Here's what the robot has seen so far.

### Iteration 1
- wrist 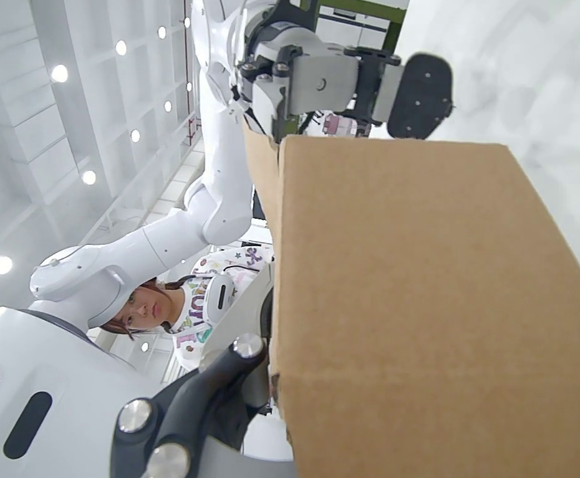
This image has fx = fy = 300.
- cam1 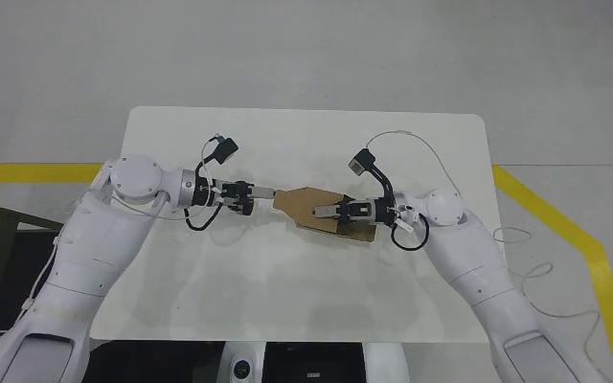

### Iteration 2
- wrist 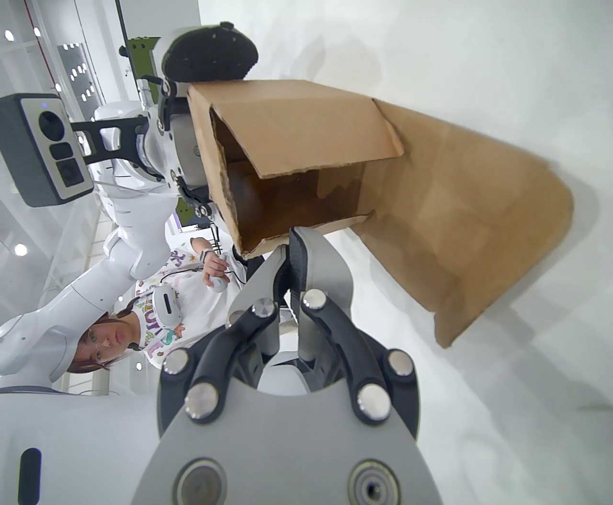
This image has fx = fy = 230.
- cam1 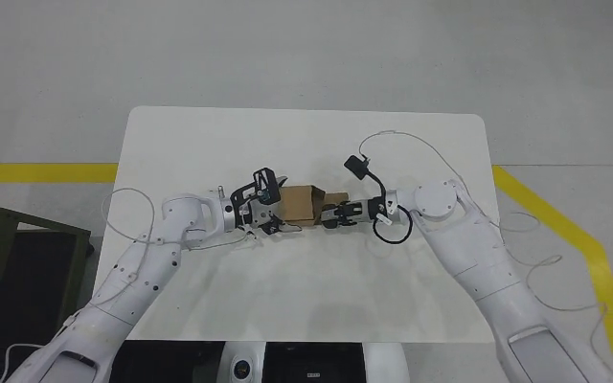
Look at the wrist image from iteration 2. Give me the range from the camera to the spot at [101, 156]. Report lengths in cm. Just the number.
19.2
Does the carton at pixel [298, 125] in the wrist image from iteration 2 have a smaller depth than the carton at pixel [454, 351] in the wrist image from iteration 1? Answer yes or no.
no
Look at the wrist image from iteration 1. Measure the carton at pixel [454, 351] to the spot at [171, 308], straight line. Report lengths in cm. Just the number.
90.5
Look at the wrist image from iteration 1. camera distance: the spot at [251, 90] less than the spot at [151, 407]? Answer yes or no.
no
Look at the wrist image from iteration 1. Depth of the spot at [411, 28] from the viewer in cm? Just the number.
41.8
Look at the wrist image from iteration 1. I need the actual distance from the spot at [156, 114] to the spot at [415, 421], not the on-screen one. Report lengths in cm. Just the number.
725.2
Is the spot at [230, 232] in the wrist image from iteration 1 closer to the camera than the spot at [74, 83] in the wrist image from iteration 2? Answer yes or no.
yes
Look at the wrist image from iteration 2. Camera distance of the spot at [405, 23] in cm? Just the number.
7.9
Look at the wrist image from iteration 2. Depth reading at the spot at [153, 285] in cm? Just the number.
82.2
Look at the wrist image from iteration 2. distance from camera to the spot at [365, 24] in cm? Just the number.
9.6
